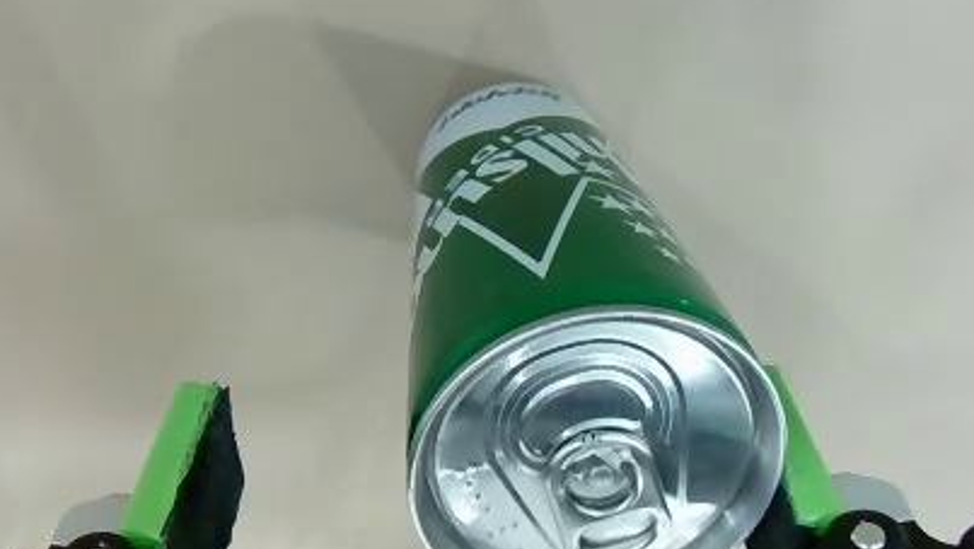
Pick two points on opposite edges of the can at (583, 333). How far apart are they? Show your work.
Physical span ≈ 4.7 cm
Edge pixels: (406, 459), (688, 259)
Span in pixels = √((688 - 406)² + (459 - 259)²) = 346 px
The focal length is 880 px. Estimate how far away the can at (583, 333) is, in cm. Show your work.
Depth = focal length × physical span / span in pixels = 880 × 4.7 / 346 = 12.0 cm
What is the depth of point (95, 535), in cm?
9.7
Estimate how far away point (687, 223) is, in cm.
24.6
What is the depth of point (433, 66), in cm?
22.7
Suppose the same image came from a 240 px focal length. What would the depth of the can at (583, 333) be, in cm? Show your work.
Depth = focal length × physical span / span in pixels = 240 × 4.7 / 346 = 3.3 cm
